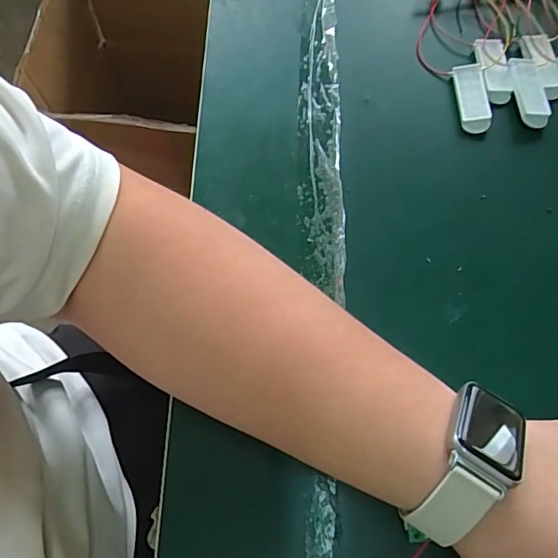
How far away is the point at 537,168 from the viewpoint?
13.45 inches

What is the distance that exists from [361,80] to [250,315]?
23.6cm

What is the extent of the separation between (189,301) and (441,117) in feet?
0.823

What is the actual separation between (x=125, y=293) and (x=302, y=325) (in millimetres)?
90

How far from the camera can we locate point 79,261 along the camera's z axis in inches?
9.12

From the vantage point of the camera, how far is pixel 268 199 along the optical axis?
33.4 centimetres

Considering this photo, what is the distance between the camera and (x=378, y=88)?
37.0 centimetres

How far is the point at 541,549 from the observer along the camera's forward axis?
0.192 m

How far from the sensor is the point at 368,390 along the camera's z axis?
8.30 inches

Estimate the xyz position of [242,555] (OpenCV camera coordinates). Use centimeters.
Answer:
(-2.2, 16.4, 28.8)

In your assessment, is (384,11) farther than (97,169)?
Yes

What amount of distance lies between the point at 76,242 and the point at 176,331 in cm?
6.3

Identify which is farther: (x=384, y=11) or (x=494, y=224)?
(x=384, y=11)

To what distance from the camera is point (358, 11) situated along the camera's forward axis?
0.402 m

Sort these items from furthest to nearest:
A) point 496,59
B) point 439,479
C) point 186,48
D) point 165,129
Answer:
point 186,48 > point 165,129 > point 496,59 > point 439,479

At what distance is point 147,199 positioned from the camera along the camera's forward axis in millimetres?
249

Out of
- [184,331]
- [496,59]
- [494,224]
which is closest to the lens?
[184,331]

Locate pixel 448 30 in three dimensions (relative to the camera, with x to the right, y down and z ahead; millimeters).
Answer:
(137, -201, 393)

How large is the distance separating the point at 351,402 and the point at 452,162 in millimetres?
216

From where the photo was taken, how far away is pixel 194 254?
235 mm

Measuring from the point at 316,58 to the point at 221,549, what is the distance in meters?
0.351

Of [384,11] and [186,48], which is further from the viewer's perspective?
[186,48]

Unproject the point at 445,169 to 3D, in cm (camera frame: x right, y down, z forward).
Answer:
(11.9, -7.8, 34.6)
